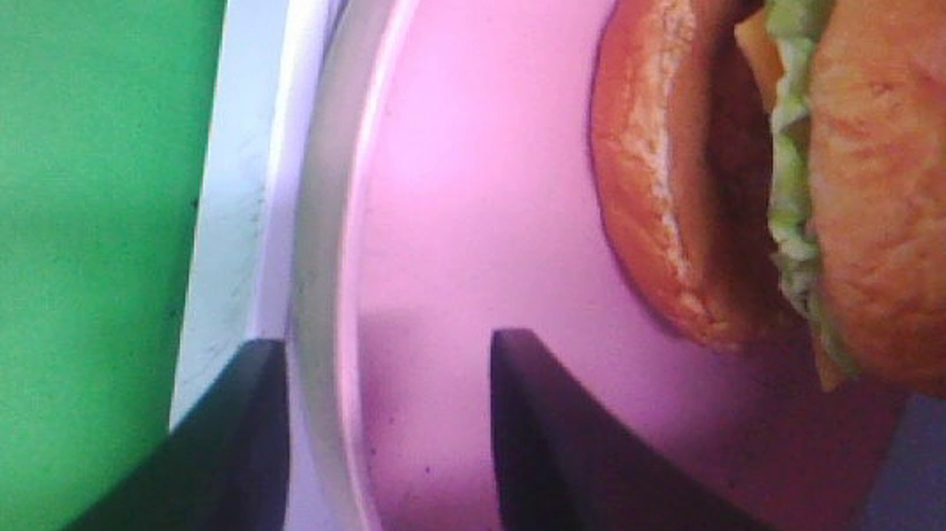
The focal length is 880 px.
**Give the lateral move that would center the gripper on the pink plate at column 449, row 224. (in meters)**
Estimate: 0.014 m right.

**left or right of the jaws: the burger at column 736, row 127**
Looks like right.

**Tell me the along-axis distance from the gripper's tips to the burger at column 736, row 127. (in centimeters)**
6.0 cm or so.

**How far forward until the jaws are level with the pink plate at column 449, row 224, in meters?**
The pink plate at column 449, row 224: 0.058 m.

